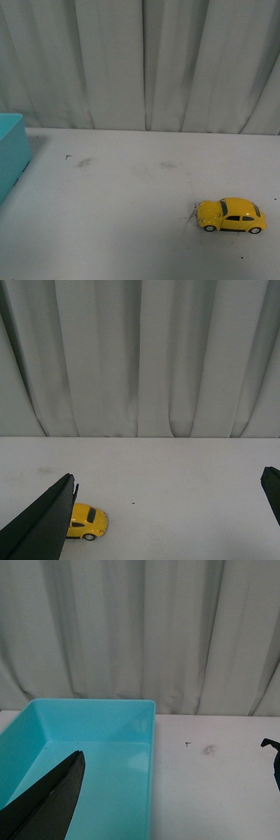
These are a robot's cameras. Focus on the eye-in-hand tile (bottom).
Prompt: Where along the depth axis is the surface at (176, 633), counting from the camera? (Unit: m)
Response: 0.458 meters

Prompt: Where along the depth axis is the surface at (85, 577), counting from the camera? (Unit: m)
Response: 0.415 meters

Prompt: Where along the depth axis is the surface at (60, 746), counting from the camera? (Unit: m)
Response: 0.493 meters

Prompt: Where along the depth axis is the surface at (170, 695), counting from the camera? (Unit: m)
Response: 0.549 meters

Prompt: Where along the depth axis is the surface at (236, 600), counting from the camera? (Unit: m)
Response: 0.408 meters

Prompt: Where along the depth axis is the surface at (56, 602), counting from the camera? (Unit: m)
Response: 0.450 meters

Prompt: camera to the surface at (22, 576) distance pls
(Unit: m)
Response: 0.421 meters

